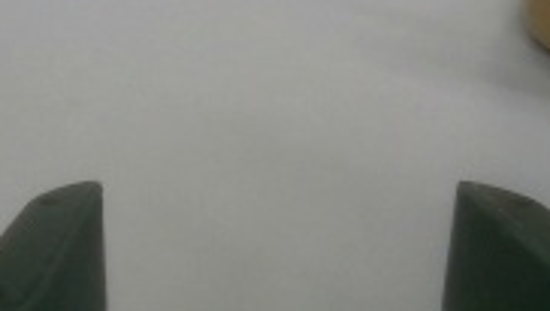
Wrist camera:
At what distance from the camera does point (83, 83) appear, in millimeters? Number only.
209
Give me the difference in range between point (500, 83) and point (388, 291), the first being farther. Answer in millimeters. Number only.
47
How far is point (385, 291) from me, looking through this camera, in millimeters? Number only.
157
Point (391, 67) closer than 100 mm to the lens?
nope
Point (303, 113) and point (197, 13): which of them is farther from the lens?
point (197, 13)
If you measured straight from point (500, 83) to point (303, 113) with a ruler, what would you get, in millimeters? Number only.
60
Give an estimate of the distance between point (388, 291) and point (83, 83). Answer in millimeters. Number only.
117
